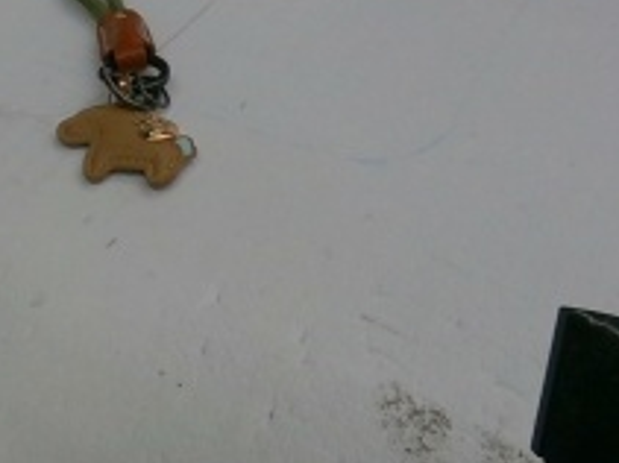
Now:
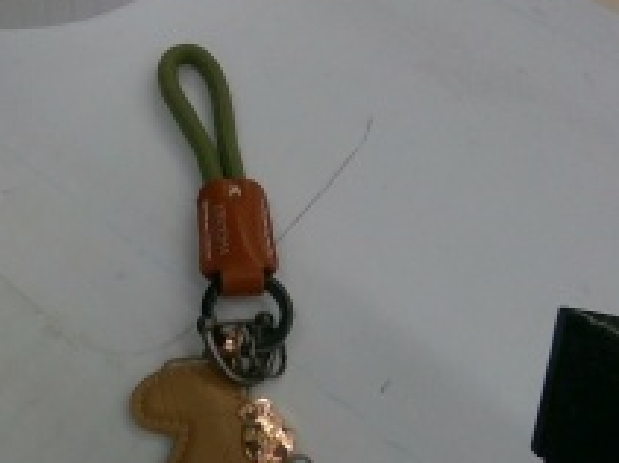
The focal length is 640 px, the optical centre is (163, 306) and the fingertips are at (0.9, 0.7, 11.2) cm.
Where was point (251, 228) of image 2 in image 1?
[134, 30]
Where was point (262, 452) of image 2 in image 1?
[153, 134]
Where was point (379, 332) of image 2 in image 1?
[237, 80]
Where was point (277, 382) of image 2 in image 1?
[165, 110]
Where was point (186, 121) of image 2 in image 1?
out of view
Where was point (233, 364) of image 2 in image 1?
[128, 95]
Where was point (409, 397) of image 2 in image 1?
[263, 107]
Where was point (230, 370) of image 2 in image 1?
[125, 96]
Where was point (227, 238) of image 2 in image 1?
[117, 36]
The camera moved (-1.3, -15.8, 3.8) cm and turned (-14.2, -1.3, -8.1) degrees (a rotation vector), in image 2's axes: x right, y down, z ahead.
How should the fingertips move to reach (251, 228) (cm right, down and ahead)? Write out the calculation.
Same point in image 1: (134, 30)
Lens distortion: small
With the camera's turn undone = (134, 30) rotated by (14.2, 1.3, 8.1) degrees = (203, -186)
Shift in y = -186 − 228 = -414 px
Pixels from centre = -186 − 306 = -492 px
Depth = (focal length × move down − pixels from centre × move ahead) / shift = (640 × (-15.8) − (-492) × 3.8) / (-414) = (-10112 − (-1869.6)) / (-414) = -8242.4 / (-414) = 19.9 cm
Right of the camera = (x − centre x) × depth / focal length = (251 − 163) × 19.9 / 640 = 2.7 cm
Down from the camera = (y − centre y) × depth / focal length = (228 − 306) × 19.9 / 640 = -2.4 cm
From the fingertips = (right, down, depth) − fingertips = (2.7, -2.4, 19.9) − (0.9, 0.7, 11.2) = (1.8, -3.1, 8.7) cm
Would the fingertips close on that exact spot? no
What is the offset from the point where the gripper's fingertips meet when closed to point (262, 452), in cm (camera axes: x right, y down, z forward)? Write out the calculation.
Same point in image 1: (153, 134)
Lens distortion: small
With the camera's turn undone = (153, 134) rotated by (14.2, 1.3, 8.1) degrees = (206, -50)
Shift in y = -50 − 452 = -502 px
Pixels from centre = -50 − 306 = -356 px
Depth = (focal length × move down − pixels from centre × move ahead) / shift = (640 × (-15.8) − (-356) × 3.8) / (-502) = (-10112 − (-1352.8)) / (-502) = -8759.2 / (-502) = 17.4 cm
Right of the camera = (x − centre x) × depth / focal length = (262 − 163) × 17.4 / 640 = 2.7 cm
Down from the camera = (y − centre y) × depth / focal length = (452 − 306) × 17.4 / 640 = 4.0 cm
From the fingertips = (right, down, depth) − fingertips = (2.7, 4.0, 17.4) − (0.9, 0.7, 11.2) = (1.8, 3.3, 6.2) cm
Would the fingertips close on that exact spot? no
